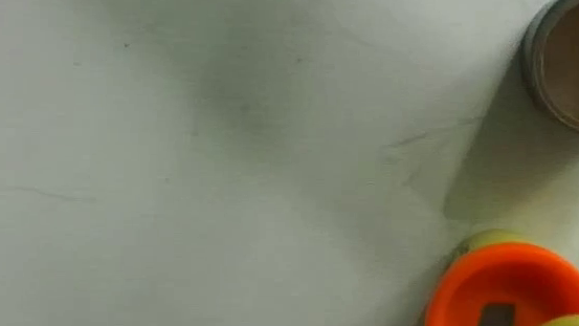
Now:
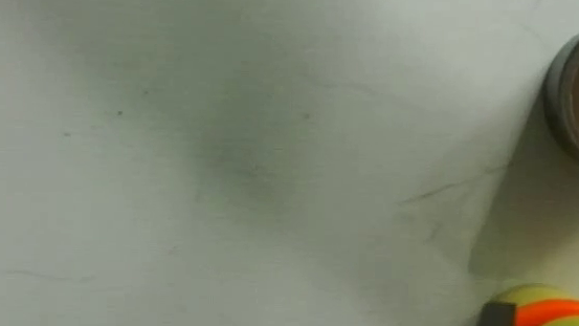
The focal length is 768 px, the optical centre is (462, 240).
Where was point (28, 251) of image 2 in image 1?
[37, 170]
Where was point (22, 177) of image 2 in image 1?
[33, 101]
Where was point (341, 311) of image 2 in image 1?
[323, 243]
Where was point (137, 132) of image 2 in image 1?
[141, 65]
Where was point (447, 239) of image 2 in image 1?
[424, 182]
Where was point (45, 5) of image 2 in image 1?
out of view
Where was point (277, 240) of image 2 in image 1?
[267, 174]
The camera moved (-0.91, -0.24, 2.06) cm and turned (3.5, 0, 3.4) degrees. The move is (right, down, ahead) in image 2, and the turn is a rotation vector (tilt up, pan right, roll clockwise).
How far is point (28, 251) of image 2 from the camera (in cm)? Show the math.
Match in image 1: (37, 170)
Lens distortion: small
Without the rotation = (37, 170) rotated by (-3.5, 0, -3.4) degrees = (36, 242)
Shift in y = 242 − 251 = -9 px, too small to triangulate
Estimated depth ≈ 23.9 cm
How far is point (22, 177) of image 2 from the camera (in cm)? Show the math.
Match in image 1: (33, 101)
Lens distortion: small
Without the rotation = (33, 101) rotated by (-3.5, 0, -3.4) degrees = (30, 174)
Shift in x = 30 − 22 = 8 px, too small to triangulate
Estimated depth ≈ 23.5 cm
